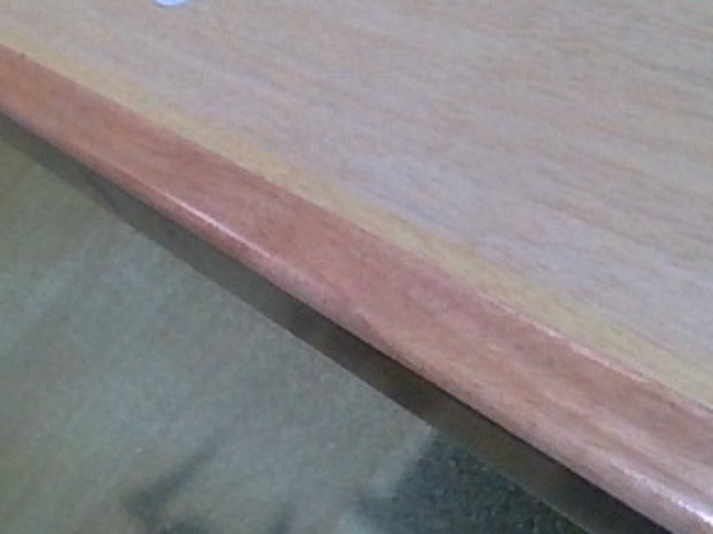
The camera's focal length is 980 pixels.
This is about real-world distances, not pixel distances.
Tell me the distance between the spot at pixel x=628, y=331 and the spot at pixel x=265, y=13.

15.9 centimeters

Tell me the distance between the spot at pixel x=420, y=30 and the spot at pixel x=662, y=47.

6.5 centimeters

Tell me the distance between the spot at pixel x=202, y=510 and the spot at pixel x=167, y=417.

14.5 centimeters

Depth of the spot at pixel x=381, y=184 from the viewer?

24.1 centimeters

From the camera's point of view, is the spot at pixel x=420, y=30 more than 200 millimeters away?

yep

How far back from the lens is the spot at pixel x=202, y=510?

109.4 centimeters

